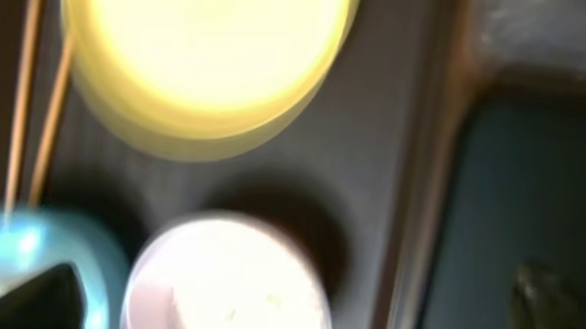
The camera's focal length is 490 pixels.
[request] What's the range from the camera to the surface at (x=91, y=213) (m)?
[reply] 0.336 m
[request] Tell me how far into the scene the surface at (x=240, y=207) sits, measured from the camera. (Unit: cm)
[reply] 31.0 cm
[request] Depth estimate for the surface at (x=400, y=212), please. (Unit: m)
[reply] 0.287 m
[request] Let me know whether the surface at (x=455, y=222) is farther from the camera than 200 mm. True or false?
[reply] true
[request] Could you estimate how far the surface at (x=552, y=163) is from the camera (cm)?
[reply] 26.4 cm
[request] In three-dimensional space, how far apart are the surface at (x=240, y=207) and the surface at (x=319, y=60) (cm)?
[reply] 10.6 cm
